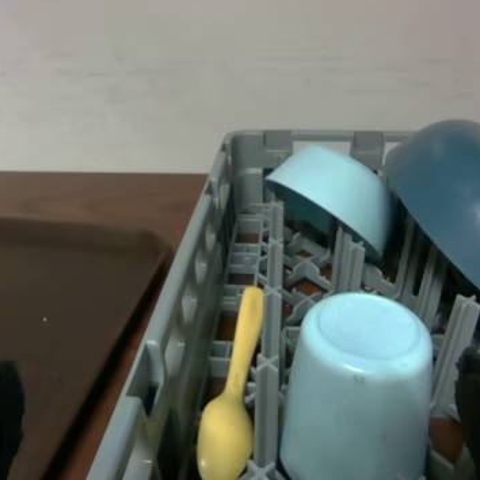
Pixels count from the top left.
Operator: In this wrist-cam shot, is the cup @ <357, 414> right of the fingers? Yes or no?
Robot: yes
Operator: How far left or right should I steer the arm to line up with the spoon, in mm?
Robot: left: 4 millimetres
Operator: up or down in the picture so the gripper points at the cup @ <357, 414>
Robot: down
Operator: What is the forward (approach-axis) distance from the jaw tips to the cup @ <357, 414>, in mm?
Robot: about 63 millimetres
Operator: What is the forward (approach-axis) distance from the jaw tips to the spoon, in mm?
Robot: about 93 millimetres
